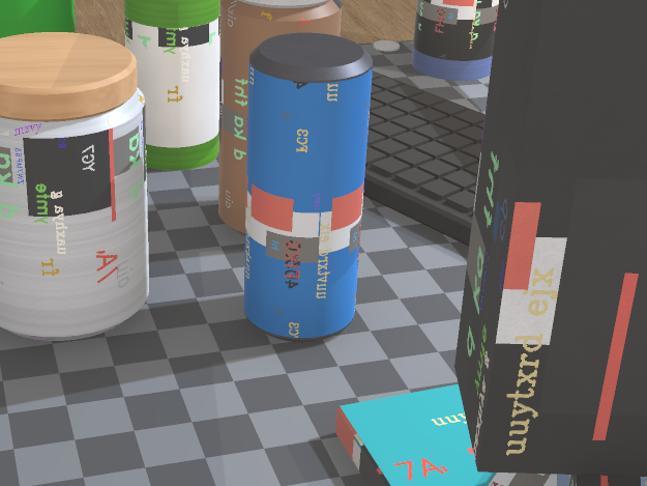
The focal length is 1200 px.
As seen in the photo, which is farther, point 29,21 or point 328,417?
point 29,21

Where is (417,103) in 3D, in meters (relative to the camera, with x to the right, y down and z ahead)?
(0.062, -0.091, 0.785)

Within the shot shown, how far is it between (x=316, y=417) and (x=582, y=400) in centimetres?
17.8

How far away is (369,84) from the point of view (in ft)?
1.671

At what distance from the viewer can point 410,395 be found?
0.499 m

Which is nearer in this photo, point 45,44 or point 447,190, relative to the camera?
point 45,44

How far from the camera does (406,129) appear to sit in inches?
29.34

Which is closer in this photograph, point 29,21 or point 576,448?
point 576,448

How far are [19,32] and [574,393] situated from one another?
442mm

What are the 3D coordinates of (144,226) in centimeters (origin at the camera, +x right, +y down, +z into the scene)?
(-8.3, -0.8, 55.0)

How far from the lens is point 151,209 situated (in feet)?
2.184

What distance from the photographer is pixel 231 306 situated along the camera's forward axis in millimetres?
580

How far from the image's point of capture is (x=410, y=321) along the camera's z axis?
22.66 inches

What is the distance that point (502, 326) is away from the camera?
1.097 feet

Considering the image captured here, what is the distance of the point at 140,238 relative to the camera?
54.7 centimetres

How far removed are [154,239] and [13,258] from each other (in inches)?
4.89

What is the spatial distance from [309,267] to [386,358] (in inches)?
2.23

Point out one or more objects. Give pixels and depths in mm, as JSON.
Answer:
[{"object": "can", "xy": [304, 183], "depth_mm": 512}, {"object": "jar", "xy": [55, 183], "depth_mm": 501}]
